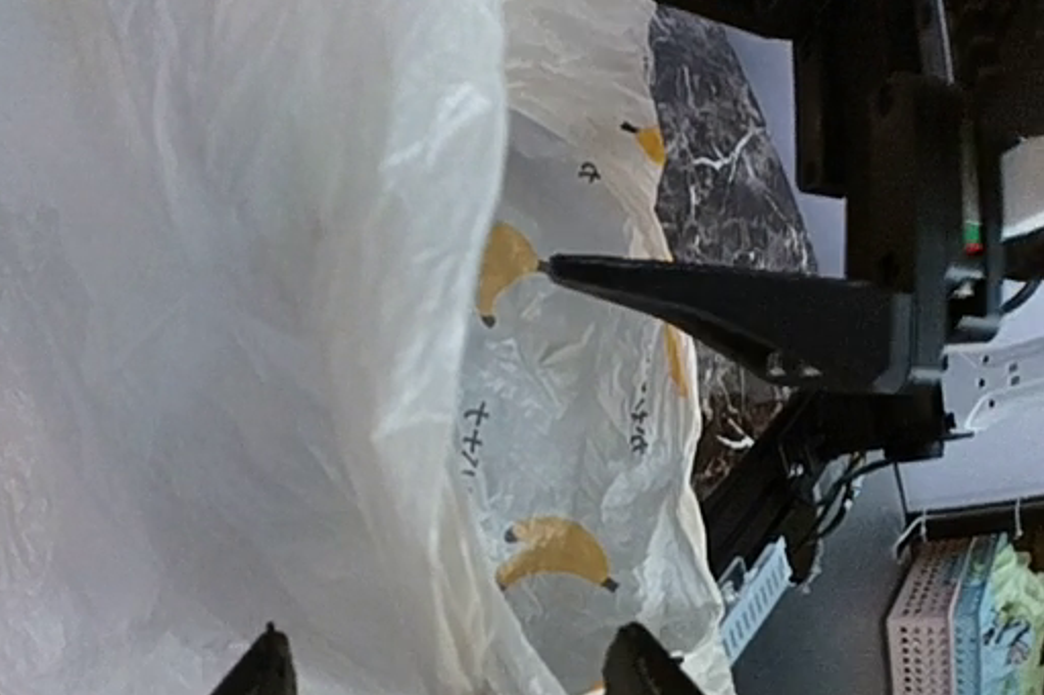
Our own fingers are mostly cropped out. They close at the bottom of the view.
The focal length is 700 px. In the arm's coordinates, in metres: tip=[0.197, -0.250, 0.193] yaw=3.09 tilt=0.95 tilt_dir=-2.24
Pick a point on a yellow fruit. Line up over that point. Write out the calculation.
Yellow fruit: pixel (562, 544)
Going straight down, the gripper lands at: (138, 559)
Offset right in the picture ~ 0.152 m
Offset up in the picture ~ 0.006 m
Picture right, in the arm's axes = (cos(yaw), sin(yaw)) = (cos(3.09), sin(3.09)) = (-0.999, 0.052)
Picture up, in the arm's axes = (-sin(yaw), cos(yaw)) = (-0.052, -0.999)
Move = offset right * picture right + offset up * picture up = 0.152 * (-0.999, 0.052) + 0.006 * (-0.052, -0.999) = (-0.152, 0.002) m
Target = tip + move = (0.197, -0.250) + (-0.152, 0.002) = (0.045, -0.248) m
Distance to move = sqrt((-0.152)**2 + 0.002**2) = 0.152 m
Lined up to begin with (within 0.02 m)? 0.152 >= 0.02, so no
